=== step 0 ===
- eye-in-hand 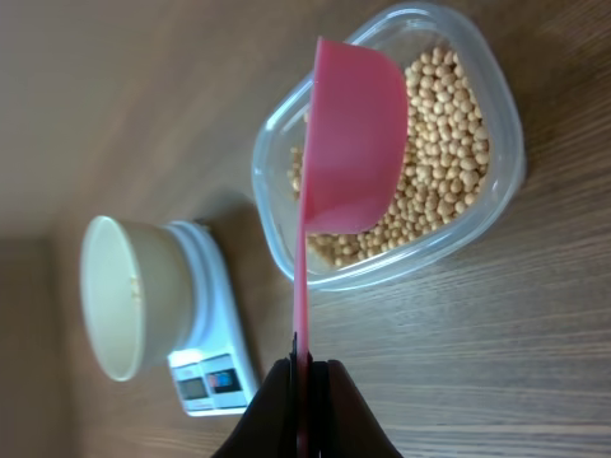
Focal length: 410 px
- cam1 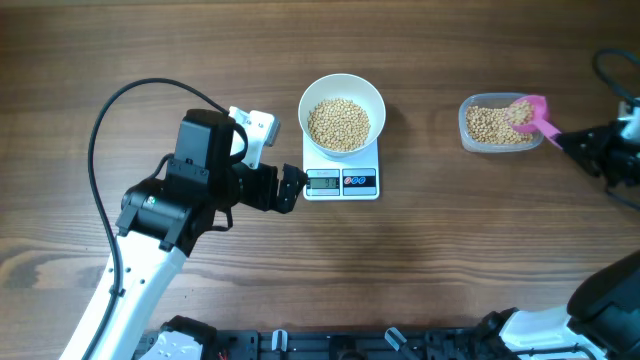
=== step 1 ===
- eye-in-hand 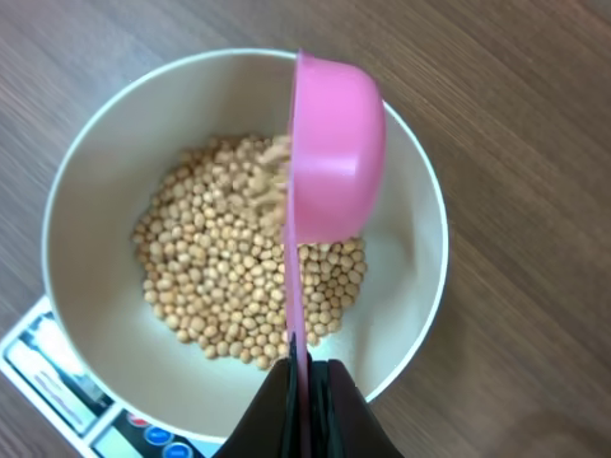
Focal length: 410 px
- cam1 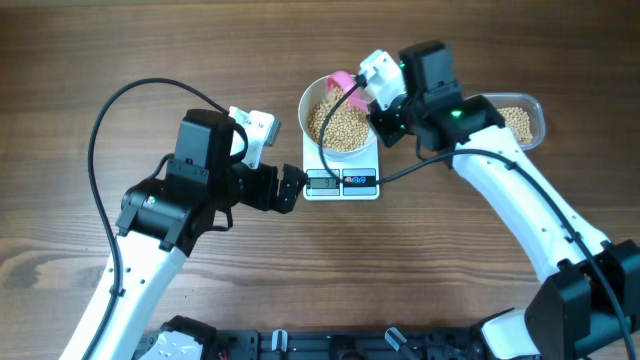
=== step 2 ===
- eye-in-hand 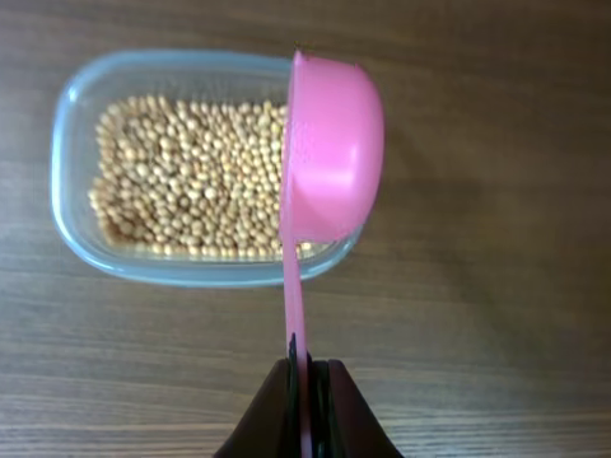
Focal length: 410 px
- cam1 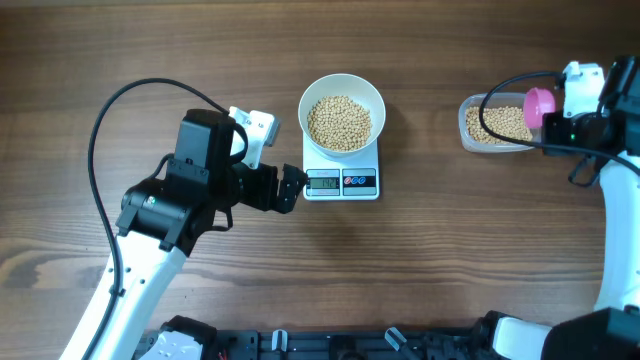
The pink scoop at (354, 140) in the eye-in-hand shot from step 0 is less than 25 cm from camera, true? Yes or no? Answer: Yes.
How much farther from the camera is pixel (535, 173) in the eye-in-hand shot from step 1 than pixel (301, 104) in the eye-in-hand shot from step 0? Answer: 5.1 cm.
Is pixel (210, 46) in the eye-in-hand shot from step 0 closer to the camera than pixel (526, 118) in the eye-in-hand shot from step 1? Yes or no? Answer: No.
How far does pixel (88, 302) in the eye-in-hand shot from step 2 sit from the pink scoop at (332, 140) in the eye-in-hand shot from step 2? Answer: 21.8 cm.
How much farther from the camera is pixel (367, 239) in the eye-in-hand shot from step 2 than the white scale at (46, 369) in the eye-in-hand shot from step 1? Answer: 6.1 cm.
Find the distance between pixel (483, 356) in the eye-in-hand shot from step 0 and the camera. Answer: 24.2 cm.
